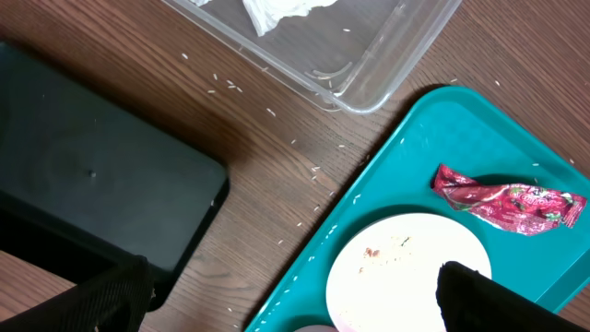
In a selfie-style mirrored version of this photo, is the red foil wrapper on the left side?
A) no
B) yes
B
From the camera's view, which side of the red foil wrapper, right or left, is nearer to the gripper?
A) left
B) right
A
